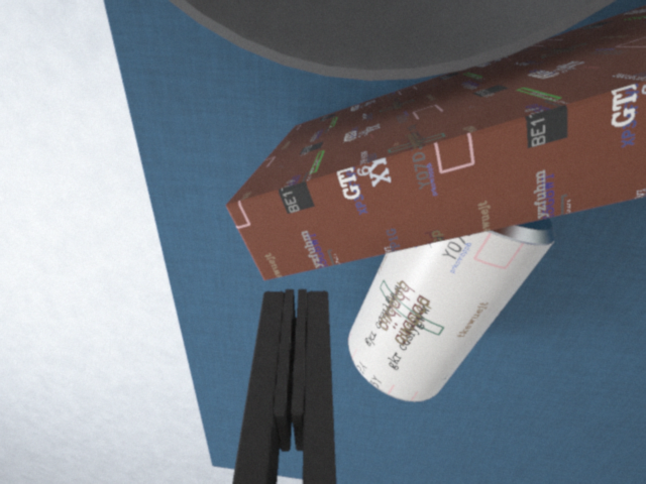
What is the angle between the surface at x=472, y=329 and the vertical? approx. 67°
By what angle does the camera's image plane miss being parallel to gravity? approx. 59°
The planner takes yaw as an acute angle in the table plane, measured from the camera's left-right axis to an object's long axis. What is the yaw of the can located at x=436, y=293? approx. 74°
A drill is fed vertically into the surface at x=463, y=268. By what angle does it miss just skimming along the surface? approx. 73°
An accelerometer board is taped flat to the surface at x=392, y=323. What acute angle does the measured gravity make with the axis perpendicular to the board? approx. 43°
